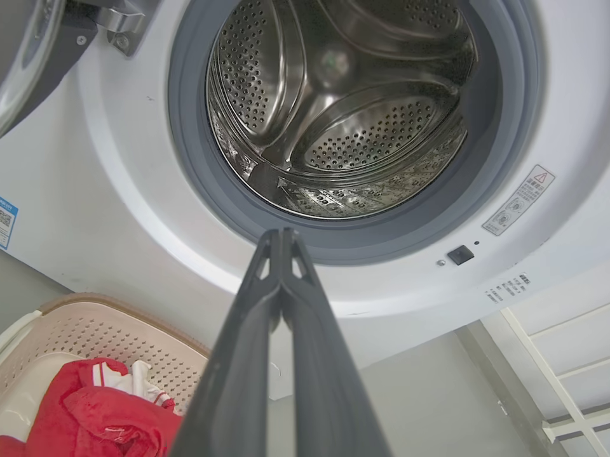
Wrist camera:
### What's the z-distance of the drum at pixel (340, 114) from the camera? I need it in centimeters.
It's roughly 66.8 centimeters from the lens.

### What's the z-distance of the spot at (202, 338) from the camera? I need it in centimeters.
It's roughly 49.6 centimeters from the lens.

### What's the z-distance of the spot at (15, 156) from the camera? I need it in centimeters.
It's roughly 32.6 centimeters from the lens.

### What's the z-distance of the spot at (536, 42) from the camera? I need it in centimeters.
It's roughly 24.5 centimeters from the lens.

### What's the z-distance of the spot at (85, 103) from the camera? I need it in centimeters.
It's roughly 28.8 centimeters from the lens.

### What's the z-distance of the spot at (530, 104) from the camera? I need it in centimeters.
It's roughly 27.1 centimeters from the lens.

